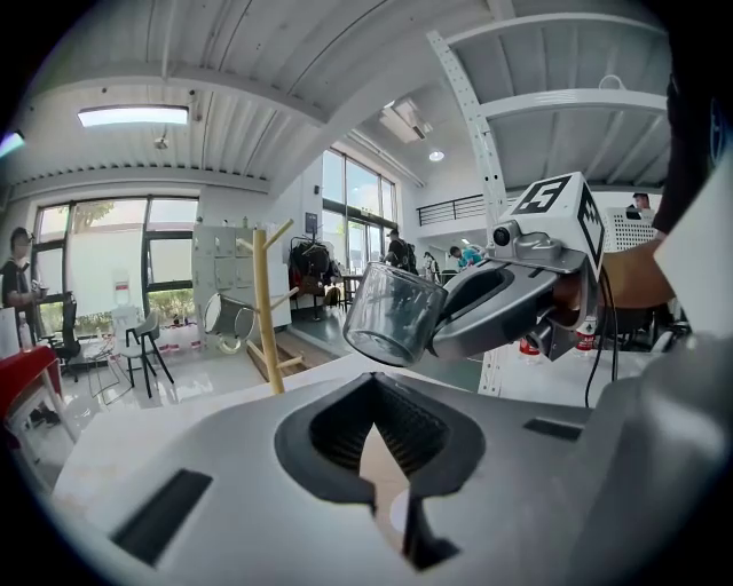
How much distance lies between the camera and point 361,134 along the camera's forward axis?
3860mm

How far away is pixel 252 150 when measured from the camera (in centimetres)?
182.0

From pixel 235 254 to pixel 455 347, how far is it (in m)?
2.931

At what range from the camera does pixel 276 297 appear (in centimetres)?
258.9

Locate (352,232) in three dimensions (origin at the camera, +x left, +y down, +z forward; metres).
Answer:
(0.506, -1.610, 4.829)

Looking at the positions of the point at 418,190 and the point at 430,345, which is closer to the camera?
the point at 430,345

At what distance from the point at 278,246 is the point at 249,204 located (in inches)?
42.28

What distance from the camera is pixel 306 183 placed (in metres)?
3.399

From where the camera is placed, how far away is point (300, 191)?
10.891ft

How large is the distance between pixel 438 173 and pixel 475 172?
1.432 metres

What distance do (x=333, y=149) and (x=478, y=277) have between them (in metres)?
5.744

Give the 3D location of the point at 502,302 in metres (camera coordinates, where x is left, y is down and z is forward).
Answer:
(-0.086, 0.009, 0.095)

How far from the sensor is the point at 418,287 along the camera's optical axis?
0.100 metres

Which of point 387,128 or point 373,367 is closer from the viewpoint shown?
point 373,367

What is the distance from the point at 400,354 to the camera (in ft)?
0.315

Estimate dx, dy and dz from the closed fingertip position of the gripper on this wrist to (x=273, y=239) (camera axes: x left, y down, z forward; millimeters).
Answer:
(149, -125, 119)

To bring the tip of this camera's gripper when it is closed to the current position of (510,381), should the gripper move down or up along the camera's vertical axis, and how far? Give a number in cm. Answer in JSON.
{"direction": "down", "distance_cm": 20.8}

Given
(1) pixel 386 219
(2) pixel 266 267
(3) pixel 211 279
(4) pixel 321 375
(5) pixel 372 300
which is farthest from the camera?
(1) pixel 386 219

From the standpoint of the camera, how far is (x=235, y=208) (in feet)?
7.902

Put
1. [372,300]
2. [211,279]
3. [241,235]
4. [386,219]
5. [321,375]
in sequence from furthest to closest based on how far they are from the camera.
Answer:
[386,219] > [241,235] > [211,279] > [321,375] > [372,300]

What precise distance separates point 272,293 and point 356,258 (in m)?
2.889

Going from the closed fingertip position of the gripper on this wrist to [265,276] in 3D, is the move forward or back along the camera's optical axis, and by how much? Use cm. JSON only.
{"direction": "forward", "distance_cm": 13.1}

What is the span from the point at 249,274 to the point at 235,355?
4.010 ft

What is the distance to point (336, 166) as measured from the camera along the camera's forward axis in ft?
13.920

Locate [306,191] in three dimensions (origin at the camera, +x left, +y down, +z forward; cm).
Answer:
(141.1, -216.3, 342.4)

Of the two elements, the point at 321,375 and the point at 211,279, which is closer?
the point at 321,375

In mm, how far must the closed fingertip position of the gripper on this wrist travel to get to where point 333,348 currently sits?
1889
